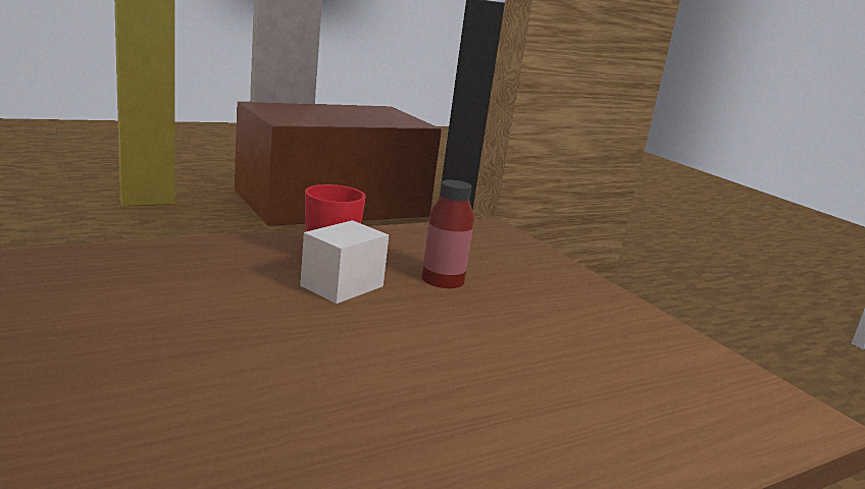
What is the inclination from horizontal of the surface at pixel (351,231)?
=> 0 degrees.
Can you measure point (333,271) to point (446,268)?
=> 0.122 m.
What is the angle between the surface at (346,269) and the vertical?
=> 0 degrees.
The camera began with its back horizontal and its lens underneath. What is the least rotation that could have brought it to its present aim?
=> 70 degrees.
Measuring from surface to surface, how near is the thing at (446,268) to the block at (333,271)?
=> 0.047 m.
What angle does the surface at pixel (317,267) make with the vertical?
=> 0 degrees.
